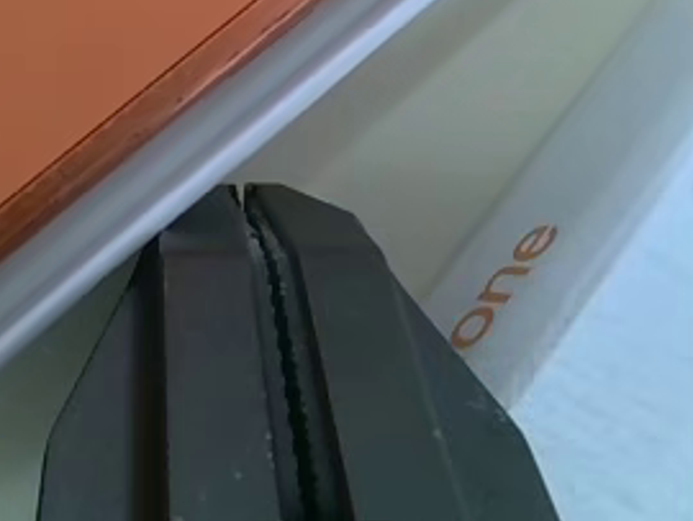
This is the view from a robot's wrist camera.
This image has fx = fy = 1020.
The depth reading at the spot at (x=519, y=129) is 11.7 centimeters.
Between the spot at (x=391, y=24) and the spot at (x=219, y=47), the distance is 1.6 centimeters.
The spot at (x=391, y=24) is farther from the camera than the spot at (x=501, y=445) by 2.1 centimeters.
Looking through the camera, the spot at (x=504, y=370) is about 9.2 centimeters away.
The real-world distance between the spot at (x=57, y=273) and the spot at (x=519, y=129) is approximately 5.9 centimeters.
